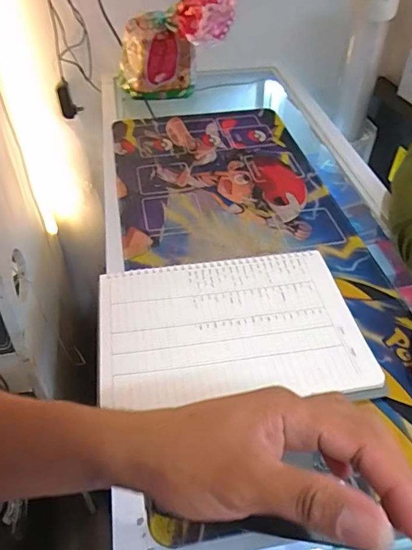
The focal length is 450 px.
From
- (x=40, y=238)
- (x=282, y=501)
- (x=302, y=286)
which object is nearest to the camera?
(x=282, y=501)

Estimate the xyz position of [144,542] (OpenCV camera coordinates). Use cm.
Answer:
(-4.5, 19.8, 33.5)

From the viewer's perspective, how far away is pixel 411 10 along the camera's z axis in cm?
90.5

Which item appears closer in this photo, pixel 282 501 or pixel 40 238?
pixel 282 501

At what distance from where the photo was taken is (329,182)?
97.2 cm

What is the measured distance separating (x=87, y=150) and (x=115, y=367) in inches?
29.50

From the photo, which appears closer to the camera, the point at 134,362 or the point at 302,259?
the point at 134,362

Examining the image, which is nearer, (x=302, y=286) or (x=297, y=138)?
(x=302, y=286)

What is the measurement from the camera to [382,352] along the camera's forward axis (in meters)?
0.456

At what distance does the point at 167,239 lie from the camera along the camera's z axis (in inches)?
22.81

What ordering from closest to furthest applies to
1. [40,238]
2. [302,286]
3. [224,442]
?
[224,442]
[302,286]
[40,238]

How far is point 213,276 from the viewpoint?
51.4 centimetres

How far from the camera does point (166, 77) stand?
2.735ft

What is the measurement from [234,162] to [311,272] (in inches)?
10.42

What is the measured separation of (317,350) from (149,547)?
224mm

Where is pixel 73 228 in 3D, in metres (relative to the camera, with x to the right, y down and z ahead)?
(-0.342, -0.119, 1.165)

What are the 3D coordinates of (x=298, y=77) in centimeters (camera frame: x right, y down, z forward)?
(26.6, -56.6, 130.9)

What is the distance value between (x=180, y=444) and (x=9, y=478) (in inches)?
5.04

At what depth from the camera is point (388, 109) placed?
99.7 cm

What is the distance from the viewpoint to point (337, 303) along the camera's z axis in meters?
0.481

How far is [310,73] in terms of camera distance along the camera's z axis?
4.302 feet

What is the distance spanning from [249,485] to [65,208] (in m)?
1.032

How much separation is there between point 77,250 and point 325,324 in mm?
871
